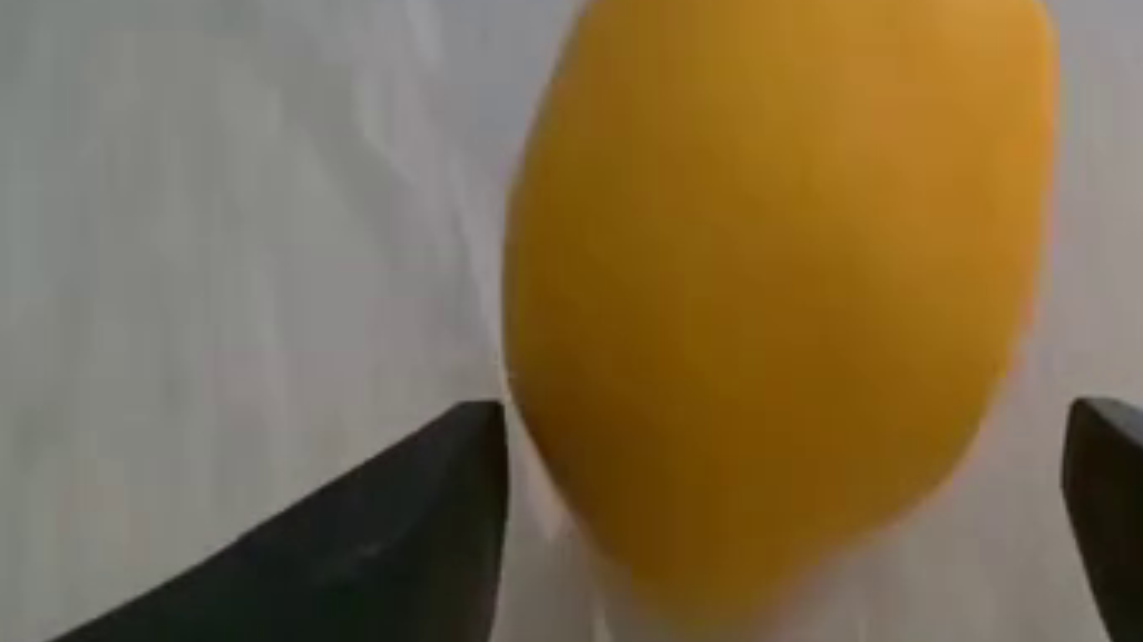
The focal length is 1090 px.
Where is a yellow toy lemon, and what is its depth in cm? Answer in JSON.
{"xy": [787, 178], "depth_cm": 9.2}
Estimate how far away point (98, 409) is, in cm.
14.3
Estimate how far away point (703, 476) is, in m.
0.098
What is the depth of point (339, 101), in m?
0.161
